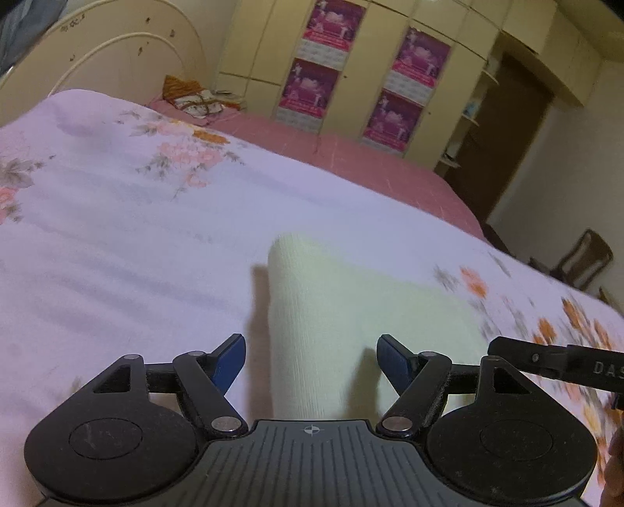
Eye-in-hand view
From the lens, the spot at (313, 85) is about one hundred ninety-nine centimetres away.
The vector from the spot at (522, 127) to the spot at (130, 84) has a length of three hundred fifty-one centimetres.
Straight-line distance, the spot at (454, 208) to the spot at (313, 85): one hundred forty-six centimetres.
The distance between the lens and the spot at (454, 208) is one hundred forty-five centimetres.
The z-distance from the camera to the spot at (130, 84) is ninety-four centimetres.
